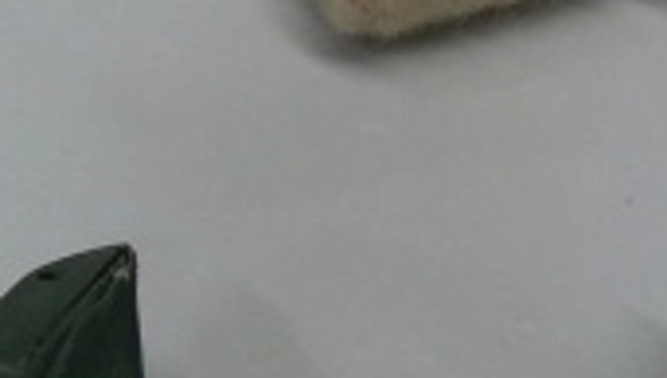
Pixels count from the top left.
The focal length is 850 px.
**the spot at pixel (302,302) further than 6cm from cam
Answer yes or no.**
Yes.

**Looking at this photo, what's the depth of the spot at pixel (587,376)? Answer in centimetres. Use a full sentence.**
The distance from the camera to the spot at pixel (587,376) is 10.8cm.

**The spot at pixel (641,99) or the spot at pixel (189,364): which one is farther away from the camera? Use a full sentence.**
From the camera's viewpoint, the farther of the spot at pixel (641,99) and the spot at pixel (189,364) is the spot at pixel (641,99).

**Please compute the straight-line distance between the spot at pixel (505,142) and the spot at pixel (302,302). Answer in centimetres. Use a full sentence.**
The spot at pixel (505,142) and the spot at pixel (302,302) sit about 4.0cm from each other.

**Work out how far the spot at pixel (360,122) is from the spot at pixel (587,376). Answer in centimetres. Use a full sentence.**
distance from the spot at pixel (360,122) to the spot at pixel (587,376) is roughly 5.0cm

**Judge whether the spot at pixel (583,200) lies more than 20cm away from the camera. Answer yes or no.**
No.

**Q: distance between the spot at pixel (641,99) and the spot at pixel (189,364)? Answer in centimetres. Use a full sentence.**
The direct distance between the spot at pixel (641,99) and the spot at pixel (189,364) works out to 8.0cm.

